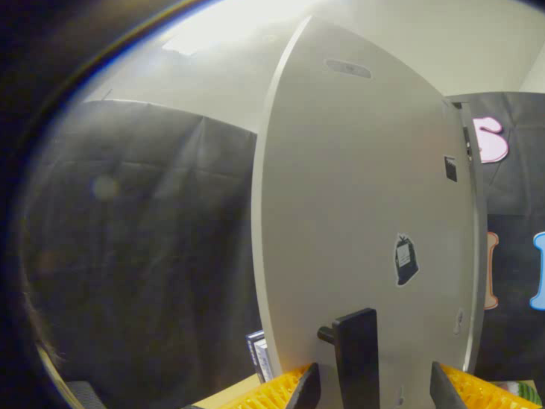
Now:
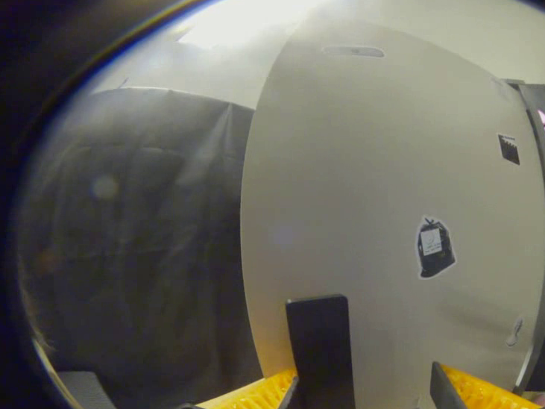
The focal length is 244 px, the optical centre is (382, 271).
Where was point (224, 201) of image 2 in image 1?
[198, 213]
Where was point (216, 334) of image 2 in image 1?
[196, 340]
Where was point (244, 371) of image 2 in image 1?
[223, 376]
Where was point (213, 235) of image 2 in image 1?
[188, 246]
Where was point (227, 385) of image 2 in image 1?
[208, 389]
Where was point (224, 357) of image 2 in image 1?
[205, 363]
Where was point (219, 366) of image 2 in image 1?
[200, 372]
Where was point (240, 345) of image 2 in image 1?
[218, 350]
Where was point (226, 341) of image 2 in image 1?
[205, 347]
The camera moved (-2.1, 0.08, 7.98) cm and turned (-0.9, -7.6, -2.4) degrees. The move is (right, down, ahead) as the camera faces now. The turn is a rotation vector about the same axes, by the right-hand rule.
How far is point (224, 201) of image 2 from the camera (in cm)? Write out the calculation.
Same point in image 1: (198, 213)
Lens distortion: too large to triangulate
Estimated depth ~ 75.5 cm
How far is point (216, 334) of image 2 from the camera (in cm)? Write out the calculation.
Same point in image 1: (196, 340)
Lens distortion: too large to triangulate
Estimated depth ~ 74.5 cm
